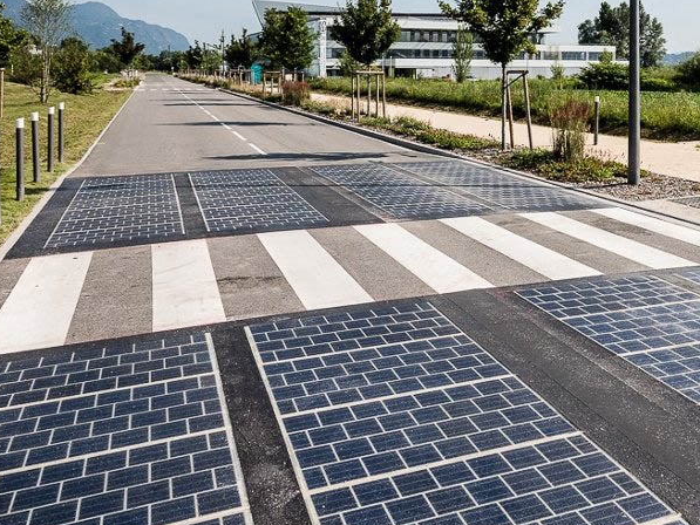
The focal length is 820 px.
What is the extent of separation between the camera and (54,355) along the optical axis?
6620 mm

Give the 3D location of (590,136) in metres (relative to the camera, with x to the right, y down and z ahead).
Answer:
(7.25, -3.82, 24.34)

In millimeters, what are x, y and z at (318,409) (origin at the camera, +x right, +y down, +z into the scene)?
(-195, 952, 5356)

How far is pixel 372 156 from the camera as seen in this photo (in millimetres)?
20559

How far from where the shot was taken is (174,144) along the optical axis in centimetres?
2476

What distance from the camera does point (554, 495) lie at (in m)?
4.11

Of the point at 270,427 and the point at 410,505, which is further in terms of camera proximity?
the point at 270,427

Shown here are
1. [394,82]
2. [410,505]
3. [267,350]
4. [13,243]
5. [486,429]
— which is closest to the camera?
[410,505]

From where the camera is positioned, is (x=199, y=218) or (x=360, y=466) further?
(x=199, y=218)

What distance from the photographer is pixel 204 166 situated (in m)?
19.0

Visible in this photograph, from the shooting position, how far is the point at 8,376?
20.4 feet

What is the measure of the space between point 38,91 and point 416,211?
4507cm

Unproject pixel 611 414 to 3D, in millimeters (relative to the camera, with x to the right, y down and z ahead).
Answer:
(1666, 968, 5051)

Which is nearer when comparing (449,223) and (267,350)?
(267,350)

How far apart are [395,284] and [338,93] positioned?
4949 cm

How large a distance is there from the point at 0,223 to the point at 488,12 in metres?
11.6

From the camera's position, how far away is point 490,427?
16.3 ft

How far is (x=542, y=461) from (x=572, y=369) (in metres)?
1.47

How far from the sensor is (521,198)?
43.8 feet

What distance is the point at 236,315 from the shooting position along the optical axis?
24.5ft

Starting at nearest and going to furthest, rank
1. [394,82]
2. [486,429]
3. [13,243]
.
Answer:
[486,429] < [13,243] < [394,82]

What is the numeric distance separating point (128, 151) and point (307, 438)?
19.1m

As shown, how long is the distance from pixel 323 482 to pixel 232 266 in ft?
16.8
